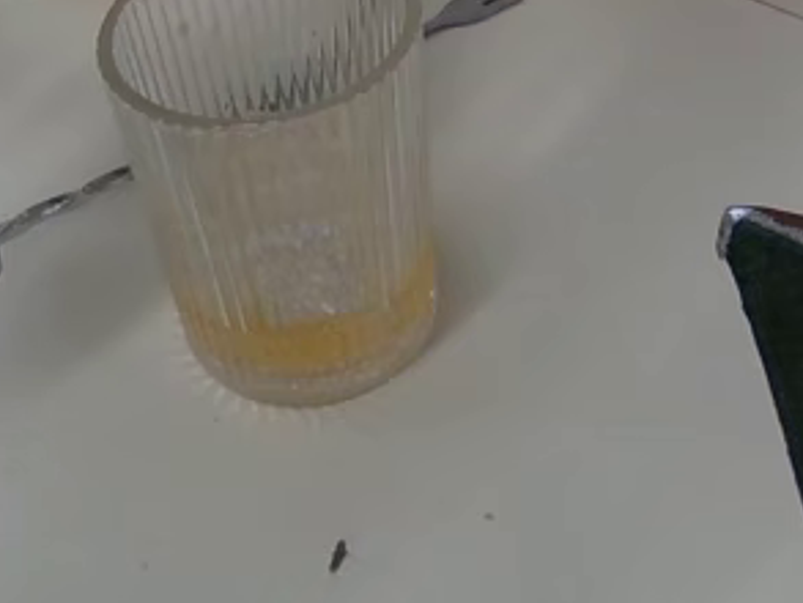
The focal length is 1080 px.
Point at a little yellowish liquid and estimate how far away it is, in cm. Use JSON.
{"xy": [302, 360], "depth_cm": 25.4}
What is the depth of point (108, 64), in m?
0.216
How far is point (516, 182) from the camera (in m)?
0.309
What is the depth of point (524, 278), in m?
0.285
